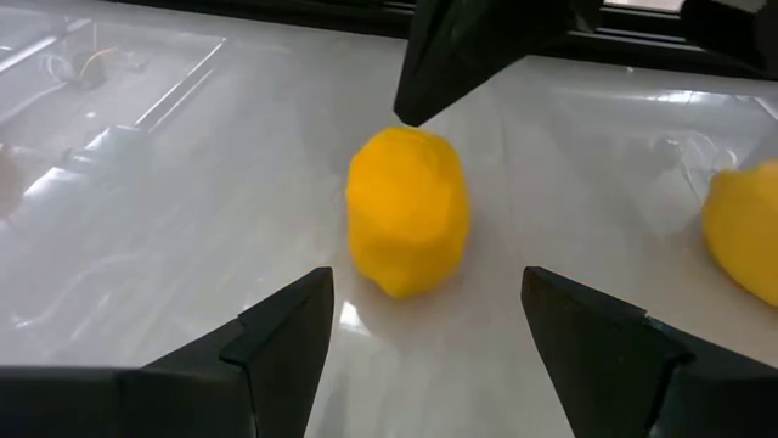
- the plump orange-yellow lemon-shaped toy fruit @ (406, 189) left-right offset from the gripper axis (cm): 0.5 to the left
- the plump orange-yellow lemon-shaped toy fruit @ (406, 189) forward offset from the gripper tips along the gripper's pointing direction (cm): 3.3
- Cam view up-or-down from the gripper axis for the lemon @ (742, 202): up
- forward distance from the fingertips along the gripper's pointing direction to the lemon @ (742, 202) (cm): 5.0
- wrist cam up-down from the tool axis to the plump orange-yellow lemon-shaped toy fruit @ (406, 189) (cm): 2.1 up
